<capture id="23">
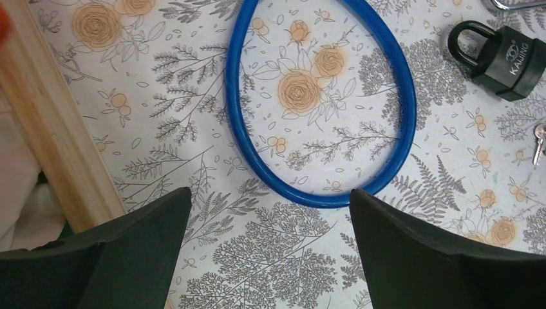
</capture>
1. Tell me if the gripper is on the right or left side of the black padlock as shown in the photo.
Left.
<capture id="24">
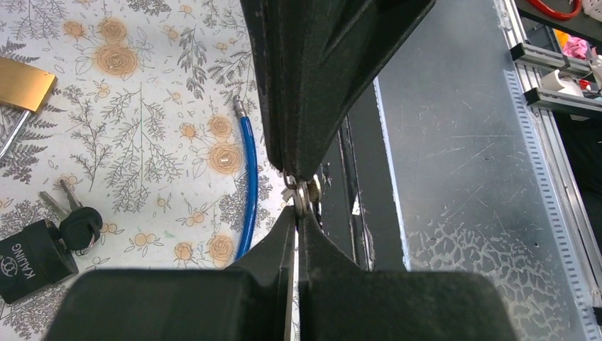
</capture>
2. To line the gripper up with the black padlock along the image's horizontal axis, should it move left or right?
Left.
